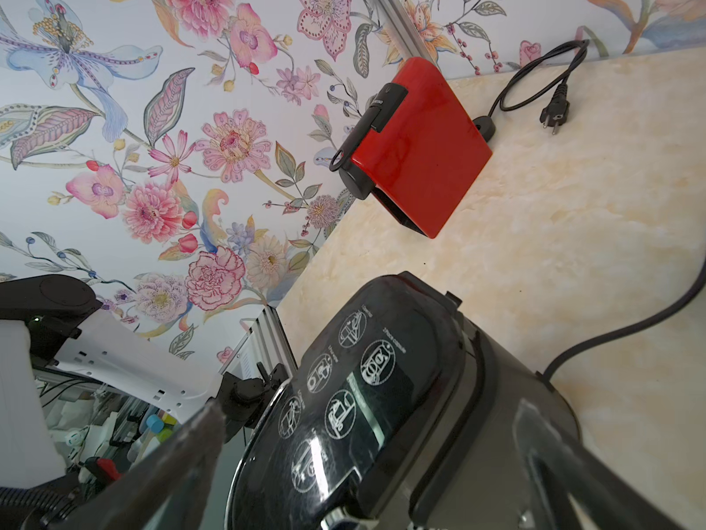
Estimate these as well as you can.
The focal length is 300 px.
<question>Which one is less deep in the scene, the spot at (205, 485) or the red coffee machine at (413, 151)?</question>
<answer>The spot at (205, 485)</answer>
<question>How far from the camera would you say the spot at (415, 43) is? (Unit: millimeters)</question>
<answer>Approx. 720 mm</answer>
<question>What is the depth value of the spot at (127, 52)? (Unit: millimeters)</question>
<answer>Approx. 547 mm</answer>
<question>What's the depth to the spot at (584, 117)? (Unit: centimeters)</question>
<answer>Approx. 40.7 cm</answer>
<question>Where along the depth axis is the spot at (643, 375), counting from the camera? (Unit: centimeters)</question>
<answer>Approx. 25.5 cm</answer>
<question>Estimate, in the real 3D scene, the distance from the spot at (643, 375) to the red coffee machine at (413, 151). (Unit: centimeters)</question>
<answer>Approx. 35.9 cm</answer>
